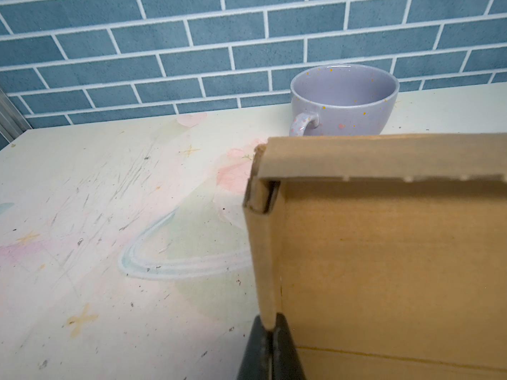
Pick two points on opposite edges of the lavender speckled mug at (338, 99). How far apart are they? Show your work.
Physical size ≈ 10.8 cm
Edge pixels: (291, 100), (395, 99)
Apparent size = √((395 − 291)² + (100 − 99)²) = 104 px
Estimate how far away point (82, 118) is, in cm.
48.1
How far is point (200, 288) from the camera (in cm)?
20.2
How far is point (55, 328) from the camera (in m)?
0.190
